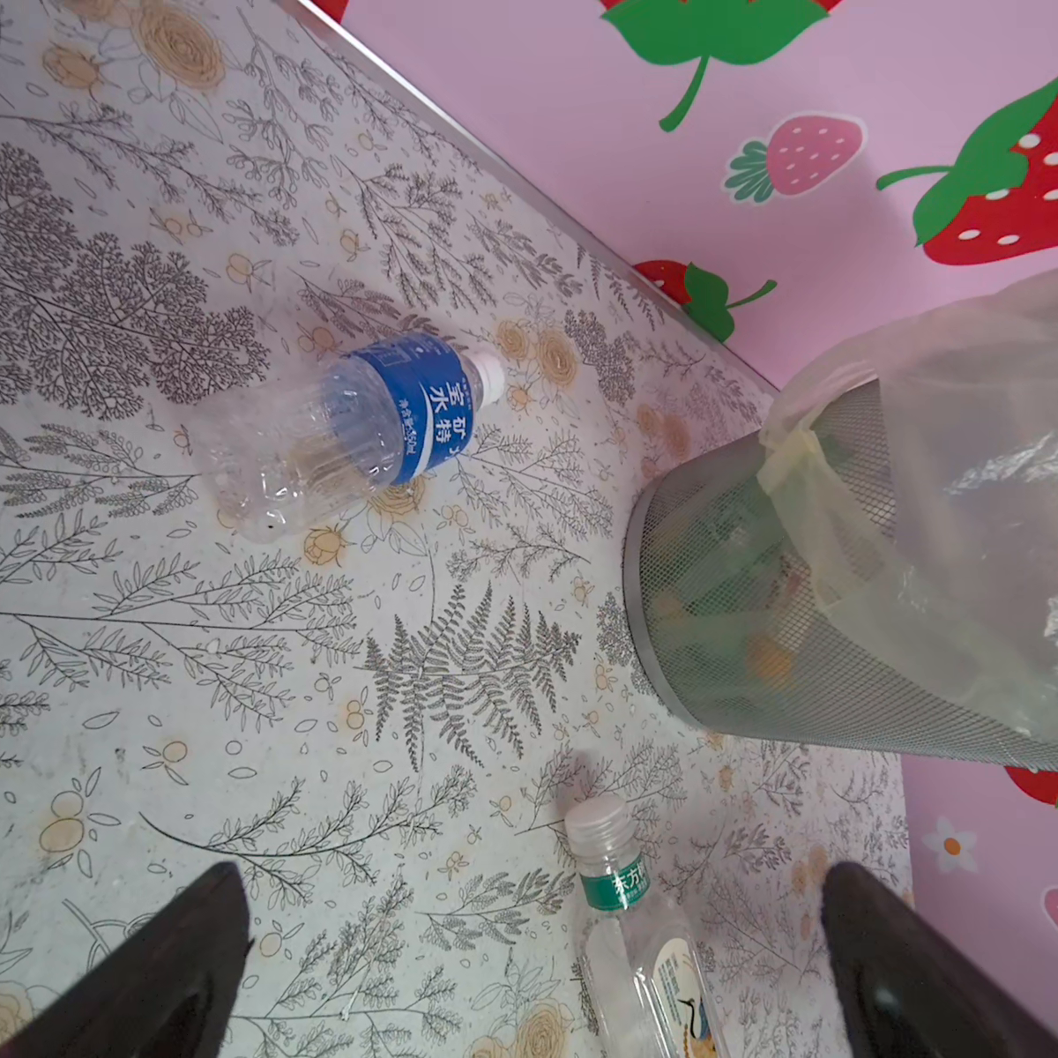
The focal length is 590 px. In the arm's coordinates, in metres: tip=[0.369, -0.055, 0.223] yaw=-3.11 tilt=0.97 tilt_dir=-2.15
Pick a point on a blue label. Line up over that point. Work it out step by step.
Blue label: pixel (420, 368)
Spot straight below the gripper: (210, 802)
Error right in the picture: about 0.051 m
Error up in the picture: about 0.182 m
Picture right, in the arm's axes = (cos(yaw), sin(yaw)) = (cos(-3.11), sin(-3.11)) = (-1.000, -0.032)
Picture up, in the arm's axes = (-sin(yaw), cos(yaw)) = (0.032, -1.000)
Move = error right * picture right + error up * picture up = 0.051 * (-1.000, -0.032) + 0.182 * (0.032, -1.000) = (-0.045, -0.184) m
Goal = tip + move = (0.369, -0.055) + (-0.045, -0.184) = (0.324, -0.239) m
Length of the move = sqrt((-0.045)^2 + (-0.184)^2) = 0.189 m
Lined up before moving (within 0.02 m)? 0.189 >= 0.02, so no
